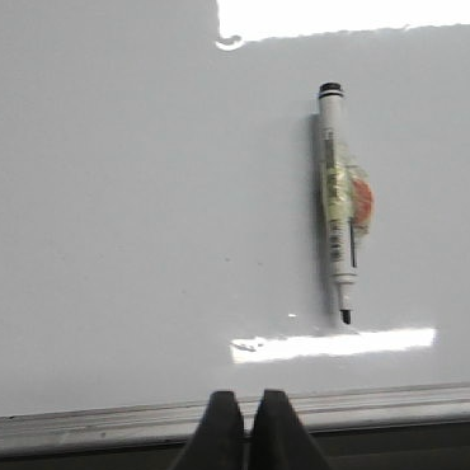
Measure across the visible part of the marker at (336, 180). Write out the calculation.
Physical size ≈ 13.4 cm
Edge pixels: (331, 83), (344, 322)
Size in pixels = √((344 − 331)² + (322 − 83)²) = 239 px
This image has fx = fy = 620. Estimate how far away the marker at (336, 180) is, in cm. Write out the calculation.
Distance = focal length × physical size ÷ size in pixels = 620 × 13.4 ÷ 239 = 34.8 cm
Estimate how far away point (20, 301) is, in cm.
34.4
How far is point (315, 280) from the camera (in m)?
0.359
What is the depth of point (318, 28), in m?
0.379
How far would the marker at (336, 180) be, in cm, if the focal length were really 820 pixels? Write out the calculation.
Distance = focal length × physical size ÷ size in pixels = 820 × 13.4 ÷ 239 = 46.0 cm
